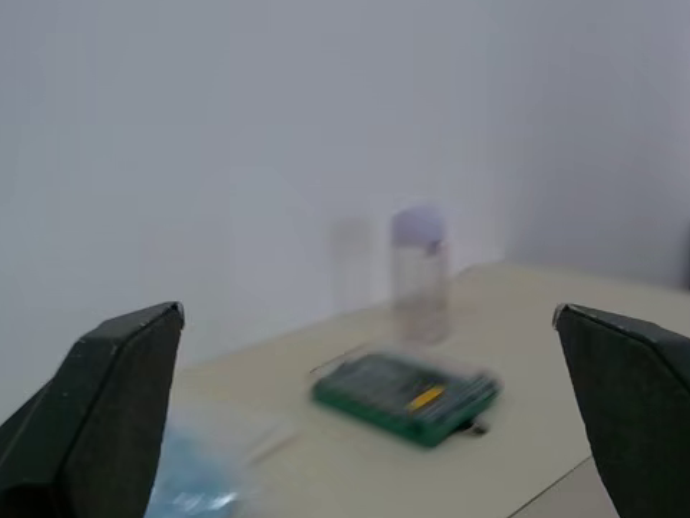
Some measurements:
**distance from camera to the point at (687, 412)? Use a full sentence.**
The z-distance from the camera to the point at (687, 412) is 0.069 metres.

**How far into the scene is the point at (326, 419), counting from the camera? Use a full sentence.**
Looking through the camera, the point at (326, 419) is about 0.506 metres away.

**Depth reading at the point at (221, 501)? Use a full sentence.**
Judging by eye, the point at (221, 501) is 0.344 metres from the camera.

